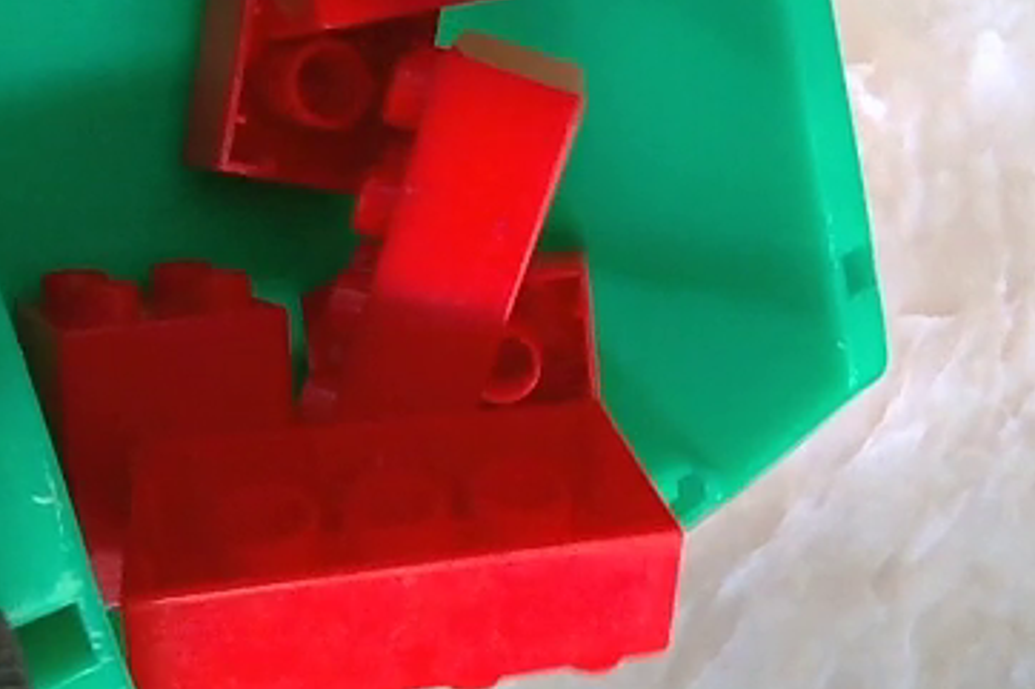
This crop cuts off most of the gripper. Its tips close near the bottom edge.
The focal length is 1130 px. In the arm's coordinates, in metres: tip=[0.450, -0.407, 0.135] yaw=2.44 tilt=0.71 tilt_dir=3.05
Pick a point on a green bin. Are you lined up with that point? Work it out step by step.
Green bin: at (744, 110)
Spot straight below the gripper: (355, 561)
Gap right in the image: about 0.060 m
Gap up in the image: about 0.051 m
Image right, in the arm's axes = (cos(yaw), sin(yaw)) = (cos(2.44), sin(2.44)) = (-0.764, 0.645)
Image up, in the arm's axes = (-sin(yaw), cos(yaw)) = (-0.645, -0.764)
Move = gap right * image right + gap up * image up = 0.060 * (-0.764, 0.645) + 0.051 * (-0.645, -0.764) = (-0.079, 0.000) m
Goal = tip + move = (0.450, -0.407) + (-0.079, 0.000) = (0.371, -0.407) m
Length of the move = sqrt((-0.079)^2 + 0.000^2) = 0.079 m
Lined up (within 0.02 m)? 0.079 >= 0.02, so no
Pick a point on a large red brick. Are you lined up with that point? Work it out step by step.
Large red brick: at (387, 573)
Spot straight below the gripper: (355, 561)
Gap right in the image: about 0.003 m
Gap up in the image: about -0.001 m
Image right, in the arm's axes = (cos(yaw), sin(yaw)) = (cos(2.44), sin(2.44)) = (-0.764, 0.645)
Image up, in the arm's axes = (-sin(yaw), cos(yaw)) = (-0.645, -0.764)
Move = gap right * image right + gap up * image up = 0.003 * (-0.764, 0.645) + (-0.001) * (-0.645, -0.764) = (-0.002, 0.003) m
Goal = tip + move = (0.450, -0.407) + (-0.002, 0.003) = (0.448, -0.404) m
Length of the move = sqrt((-0.002)^2 + 0.003^2) = 0.004 m
Lined up (within 0.02 m)? 0.004 < 0.02, so yes
